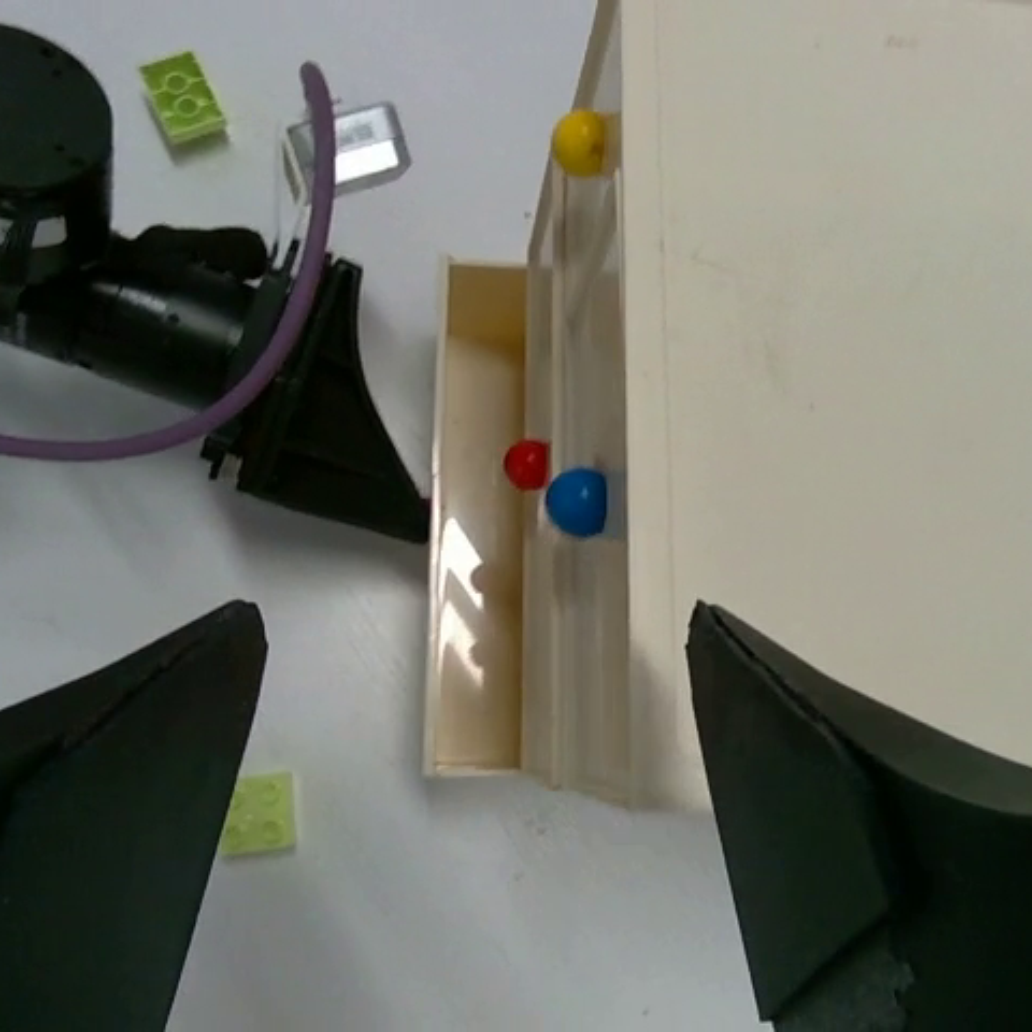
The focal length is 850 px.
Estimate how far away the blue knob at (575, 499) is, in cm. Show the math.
True span ≈ 1.8 cm
Opposite edges: (575, 469), (575, 536)
Span in the image = 536 − 469 = 67 px
Depth = focal length × true span / span in the image = 850 × 1.8 / 67 = 22.8 cm
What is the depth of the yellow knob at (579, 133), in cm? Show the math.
True span ≈ 1.8 cm
Opposite edges: (579, 110), (579, 175)
Span in the image = 175 − 110 = 65 px
Depth = focal length × true span / span in the image = 850 × 1.8 / 65 = 23.5 cm
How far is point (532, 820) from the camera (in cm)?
39.3
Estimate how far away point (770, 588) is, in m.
0.183
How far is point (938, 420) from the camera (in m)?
0.198
